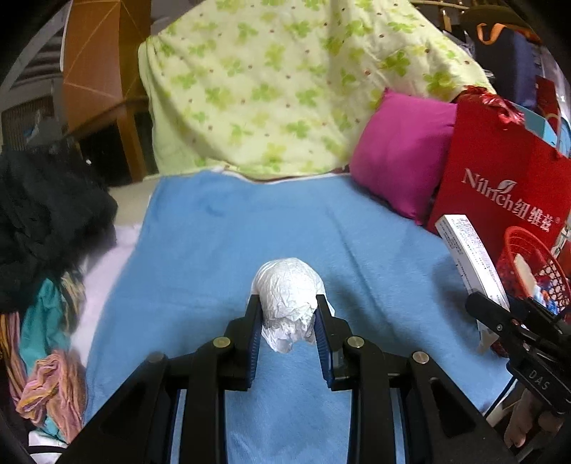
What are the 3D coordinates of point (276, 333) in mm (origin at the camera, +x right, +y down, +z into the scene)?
(-4, 47, 110)

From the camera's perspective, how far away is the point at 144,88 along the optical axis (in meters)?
0.678

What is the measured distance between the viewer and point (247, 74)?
2.420ft

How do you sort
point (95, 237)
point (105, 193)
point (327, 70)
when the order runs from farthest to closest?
1. point (327, 70)
2. point (105, 193)
3. point (95, 237)

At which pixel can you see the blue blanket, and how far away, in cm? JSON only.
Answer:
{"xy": [232, 243], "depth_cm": 47.8}

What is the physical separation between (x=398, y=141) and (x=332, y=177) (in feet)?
1.041

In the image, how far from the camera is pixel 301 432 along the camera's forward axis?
0.182 metres

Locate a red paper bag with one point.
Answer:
(507, 171)

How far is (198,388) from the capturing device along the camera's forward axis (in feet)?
0.175

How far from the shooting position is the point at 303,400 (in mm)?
216

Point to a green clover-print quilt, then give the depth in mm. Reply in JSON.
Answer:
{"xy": [278, 89], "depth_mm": 795}

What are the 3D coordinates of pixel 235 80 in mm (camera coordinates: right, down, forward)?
(-215, -716, 743)

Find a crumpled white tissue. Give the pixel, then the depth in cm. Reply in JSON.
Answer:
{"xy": [287, 300], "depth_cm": 10.6}

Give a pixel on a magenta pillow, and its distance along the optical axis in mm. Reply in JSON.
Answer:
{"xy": [400, 157], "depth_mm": 471}

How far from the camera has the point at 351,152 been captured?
0.866m

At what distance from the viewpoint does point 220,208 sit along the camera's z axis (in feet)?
1.956

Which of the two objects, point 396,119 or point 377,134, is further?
point 377,134

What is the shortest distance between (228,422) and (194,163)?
1.000 metres

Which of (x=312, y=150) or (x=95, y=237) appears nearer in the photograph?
(x=95, y=237)

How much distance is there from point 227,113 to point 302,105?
1.087 feet

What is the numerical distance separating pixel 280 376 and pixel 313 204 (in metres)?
0.444

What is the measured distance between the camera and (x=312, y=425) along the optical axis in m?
0.187
